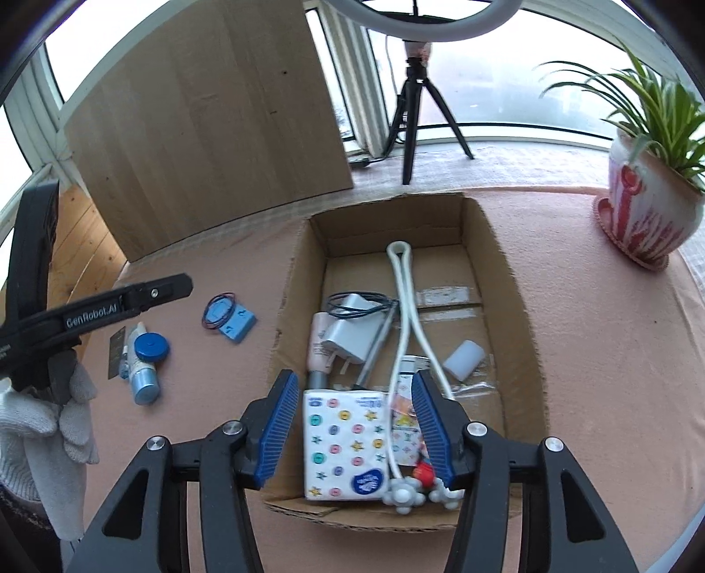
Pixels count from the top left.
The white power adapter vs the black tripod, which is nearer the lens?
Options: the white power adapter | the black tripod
the white power adapter
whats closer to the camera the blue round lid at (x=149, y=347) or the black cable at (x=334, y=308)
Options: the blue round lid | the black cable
the black cable
